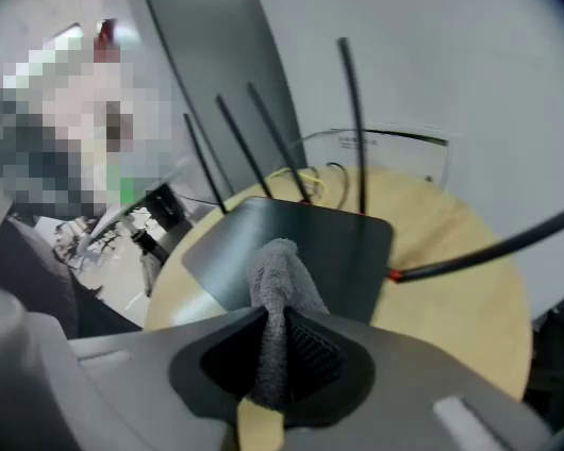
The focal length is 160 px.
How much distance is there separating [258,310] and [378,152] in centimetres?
42.0

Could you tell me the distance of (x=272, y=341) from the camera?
0.09 metres

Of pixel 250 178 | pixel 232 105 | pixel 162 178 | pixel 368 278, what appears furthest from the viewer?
pixel 162 178

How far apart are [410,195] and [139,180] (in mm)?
1241

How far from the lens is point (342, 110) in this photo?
34.8 cm

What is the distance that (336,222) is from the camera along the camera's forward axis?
0.629 ft

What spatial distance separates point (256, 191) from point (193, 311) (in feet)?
1.01

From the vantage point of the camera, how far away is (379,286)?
0.403 feet

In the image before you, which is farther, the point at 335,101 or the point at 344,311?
the point at 335,101

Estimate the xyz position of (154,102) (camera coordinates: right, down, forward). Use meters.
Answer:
(-0.347, -0.349, 0.307)

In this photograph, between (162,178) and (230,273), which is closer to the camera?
(230,273)

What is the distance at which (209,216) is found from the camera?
0.38 m

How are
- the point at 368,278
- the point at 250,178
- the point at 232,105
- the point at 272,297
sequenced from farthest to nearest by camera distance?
the point at 250,178 → the point at 232,105 → the point at 368,278 → the point at 272,297

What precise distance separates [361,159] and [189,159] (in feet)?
1.44

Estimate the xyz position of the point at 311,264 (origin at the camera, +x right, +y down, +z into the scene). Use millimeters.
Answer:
(30, 39, 158)

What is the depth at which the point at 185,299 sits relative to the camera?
20.7 centimetres

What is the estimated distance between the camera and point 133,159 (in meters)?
0.70

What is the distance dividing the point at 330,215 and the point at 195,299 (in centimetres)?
22.5

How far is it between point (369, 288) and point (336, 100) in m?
0.43

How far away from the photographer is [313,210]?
220 mm

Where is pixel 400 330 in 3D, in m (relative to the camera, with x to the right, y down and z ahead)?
(0.115, 0.098, 0.117)

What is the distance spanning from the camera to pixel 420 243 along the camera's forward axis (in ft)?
0.60

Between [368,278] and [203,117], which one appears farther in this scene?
[203,117]
